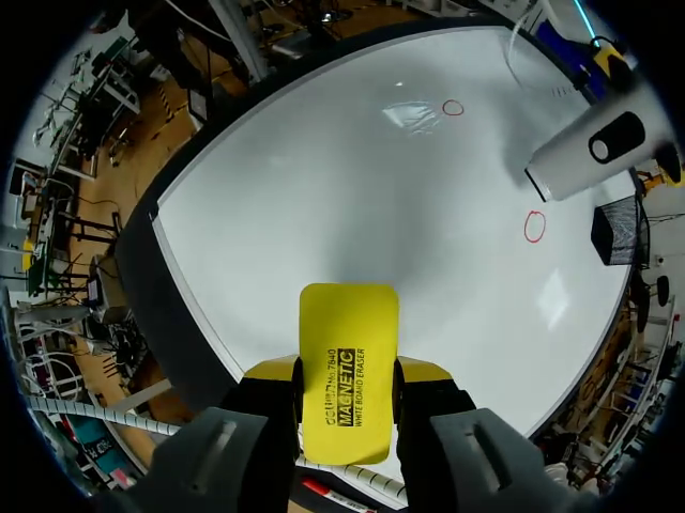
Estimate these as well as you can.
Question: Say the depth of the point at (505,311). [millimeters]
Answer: I'd say 185 mm.

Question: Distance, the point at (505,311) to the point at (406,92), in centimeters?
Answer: It comes to 26.8 cm.

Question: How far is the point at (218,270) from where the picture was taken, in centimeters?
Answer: Its depth is about 20.7 cm.

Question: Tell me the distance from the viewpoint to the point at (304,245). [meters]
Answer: Estimated at 0.202 m.

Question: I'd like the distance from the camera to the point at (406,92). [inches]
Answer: 8.1 in from the camera.

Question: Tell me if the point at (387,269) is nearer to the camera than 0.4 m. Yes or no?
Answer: Yes

